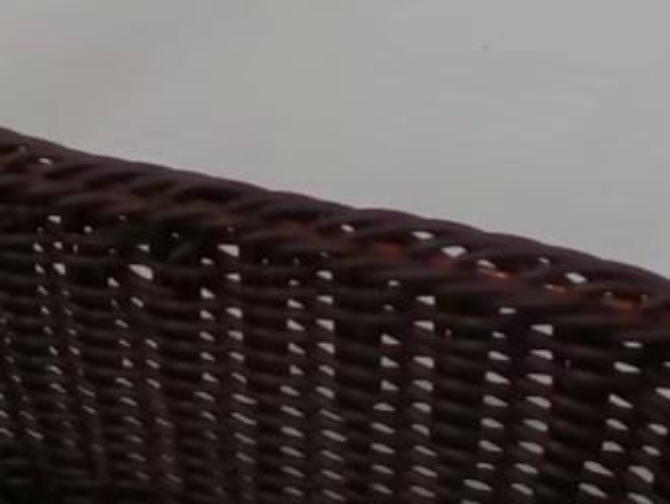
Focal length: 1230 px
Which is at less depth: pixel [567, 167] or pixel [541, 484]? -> pixel [541, 484]
